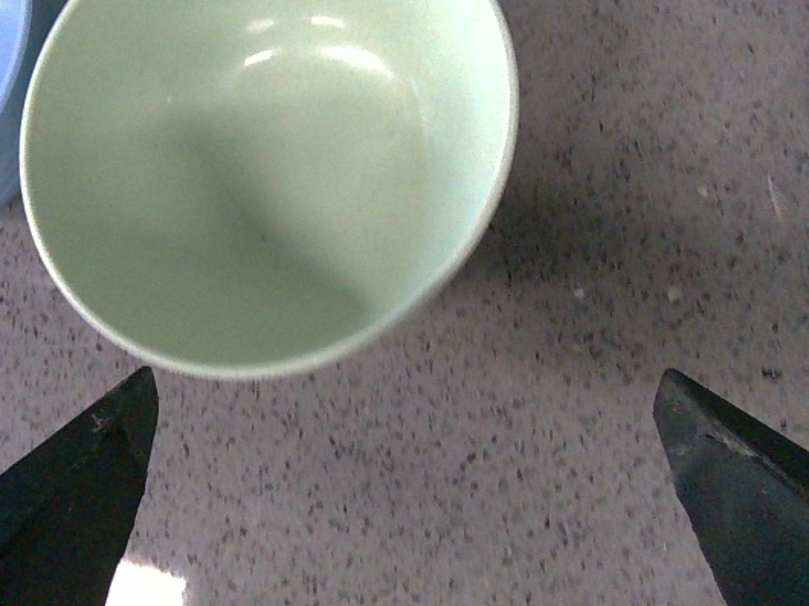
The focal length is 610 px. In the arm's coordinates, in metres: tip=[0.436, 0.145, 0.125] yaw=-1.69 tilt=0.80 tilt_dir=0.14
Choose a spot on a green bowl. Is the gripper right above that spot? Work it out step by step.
Green bowl: pixel (266, 125)
Spot straight below the gripper: (439, 390)
Gap right in the picture ≈ -0.058 m
Gap up in the picture ≈ 0.090 m
Picture right, in the arm's axes = (cos(yaw), sin(yaw)) = (cos(-1.69), sin(-1.69)) = (-0.119, -0.993)
Picture up, in the arm's axes = (-sin(yaw), cos(yaw)) = (0.993, -0.119)
Move = gap right · picture right + gap up · picture up = -0.058 · (-0.119, -0.993) + 0.090 · (0.993, -0.119) = (0.096, 0.047) m
New position = tip + move = (0.436, 0.145) + (0.096, 0.047) = (0.532, 0.192) m
Distance to move = √(0.096² + 0.047²) = 0.107 m
Lined up (within 0.02 m)? 0.107 ≥ 0.02, so no
